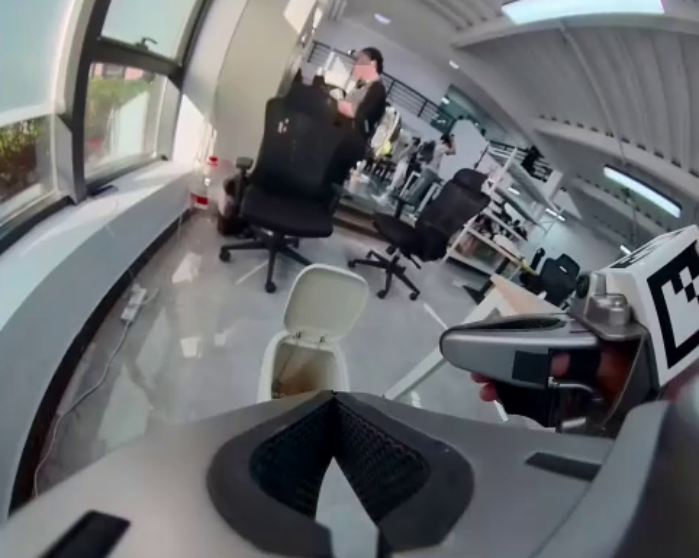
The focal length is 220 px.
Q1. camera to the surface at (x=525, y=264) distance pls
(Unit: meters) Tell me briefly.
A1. Maybe 2.33 meters.

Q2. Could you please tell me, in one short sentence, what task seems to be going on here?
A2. Someone seems to be using a hand-held gripper near an open bin, perhaps to throw something away.

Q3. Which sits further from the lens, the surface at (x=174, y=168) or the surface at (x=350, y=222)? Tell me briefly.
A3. The surface at (x=350, y=222), I'd say.

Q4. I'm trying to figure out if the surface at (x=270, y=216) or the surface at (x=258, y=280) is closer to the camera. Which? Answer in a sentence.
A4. The surface at (x=270, y=216) is nearer.

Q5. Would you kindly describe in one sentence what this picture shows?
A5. A wide-angle view of a bright office or workshop with black swivel chairs, large windows, people in the background, an open white container on the shiny floor and gripper parts in the foreground.

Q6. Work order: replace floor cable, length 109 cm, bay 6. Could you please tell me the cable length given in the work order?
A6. 109 cm

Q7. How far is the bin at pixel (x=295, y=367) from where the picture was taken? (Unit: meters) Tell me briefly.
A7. Approximately 0.69 meters.

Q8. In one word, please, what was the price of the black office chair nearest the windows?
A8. Unknown

